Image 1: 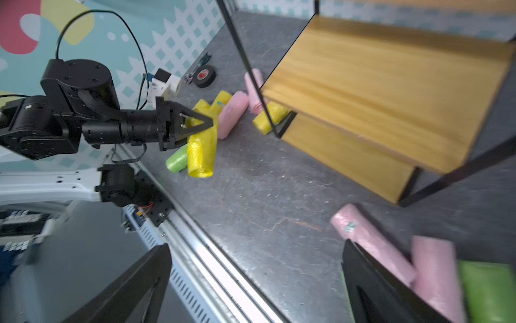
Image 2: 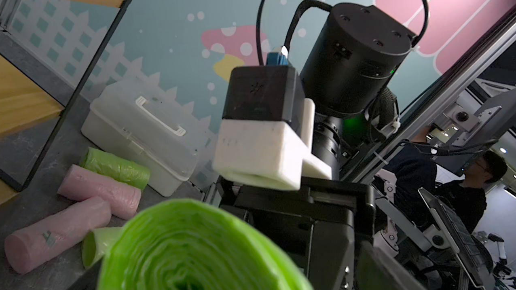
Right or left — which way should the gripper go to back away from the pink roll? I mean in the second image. right
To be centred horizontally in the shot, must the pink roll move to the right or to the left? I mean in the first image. left
